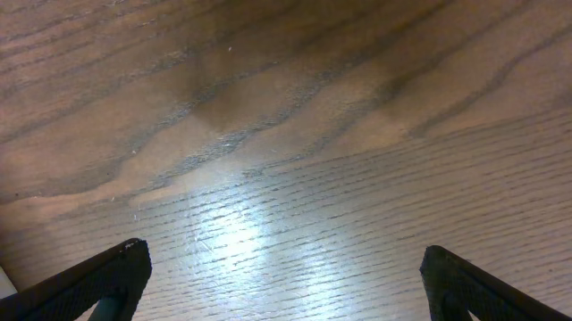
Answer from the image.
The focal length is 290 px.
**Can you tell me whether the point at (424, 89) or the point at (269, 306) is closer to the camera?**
point at (424, 89)

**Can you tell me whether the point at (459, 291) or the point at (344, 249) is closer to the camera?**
point at (459, 291)

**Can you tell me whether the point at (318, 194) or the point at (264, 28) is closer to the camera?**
point at (264, 28)

